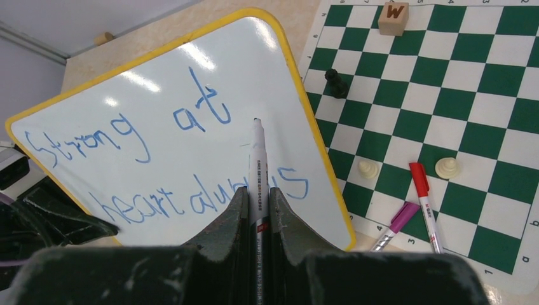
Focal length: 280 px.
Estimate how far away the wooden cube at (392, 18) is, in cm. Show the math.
True span ≈ 3.6 cm
Edge pixels: (379, 18), (407, 19)
Apparent span = √((407 − 379)² + (19 − 18)²) = 28 px
Depth = focal length × true span ÷ apparent span = 280 × 3.6 ÷ 28 = 36.0 cm
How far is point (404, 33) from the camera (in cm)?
37.3
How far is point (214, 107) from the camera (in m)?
0.247
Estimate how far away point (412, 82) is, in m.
0.355
